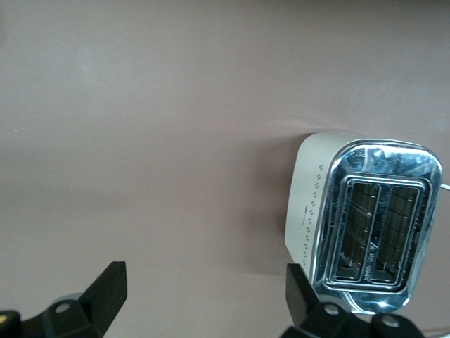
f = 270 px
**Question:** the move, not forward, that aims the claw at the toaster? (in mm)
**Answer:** right by 196; up by 3

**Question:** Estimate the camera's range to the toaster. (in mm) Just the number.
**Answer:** 364

